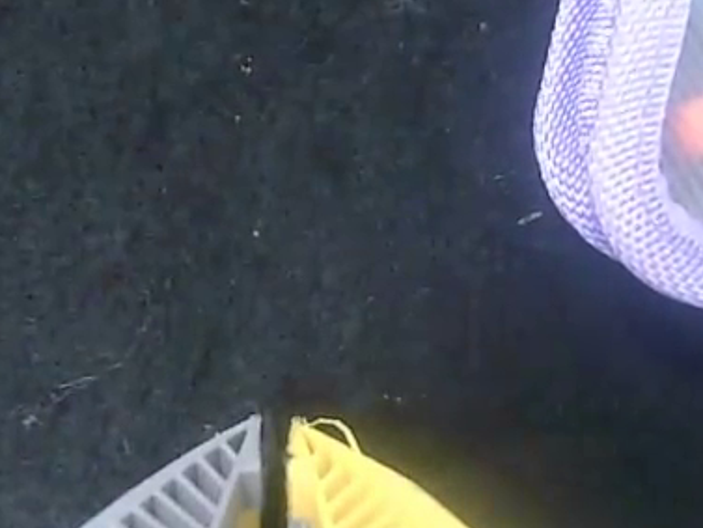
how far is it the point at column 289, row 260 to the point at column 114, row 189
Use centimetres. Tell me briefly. 3.1 cm or so.
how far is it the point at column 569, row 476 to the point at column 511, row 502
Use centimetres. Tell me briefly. 1.1 cm or so.
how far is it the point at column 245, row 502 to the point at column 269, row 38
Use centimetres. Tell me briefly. 7.6 cm or so.
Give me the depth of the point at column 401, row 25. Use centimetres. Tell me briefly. Approximately 14.6 cm.
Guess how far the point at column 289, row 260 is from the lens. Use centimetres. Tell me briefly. 14.1 cm or so.
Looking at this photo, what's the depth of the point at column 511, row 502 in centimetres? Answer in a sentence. The point at column 511, row 502 sits about 13.8 cm away.
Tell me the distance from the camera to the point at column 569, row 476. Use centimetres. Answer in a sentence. I'd say 13.9 cm.
